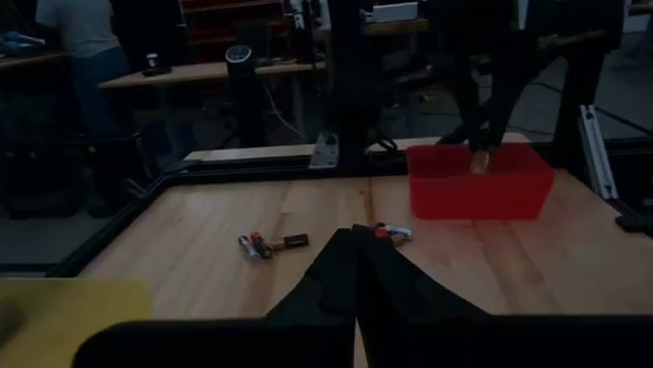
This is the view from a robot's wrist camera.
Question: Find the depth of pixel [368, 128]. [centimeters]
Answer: 61.9cm

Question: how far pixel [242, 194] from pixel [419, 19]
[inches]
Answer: 85.3in

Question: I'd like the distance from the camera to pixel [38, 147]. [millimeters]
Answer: 2334mm

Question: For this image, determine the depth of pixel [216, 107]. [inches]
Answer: 147.4in

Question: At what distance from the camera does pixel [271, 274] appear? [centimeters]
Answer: 42.8cm

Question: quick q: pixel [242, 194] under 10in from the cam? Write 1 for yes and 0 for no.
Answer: 0

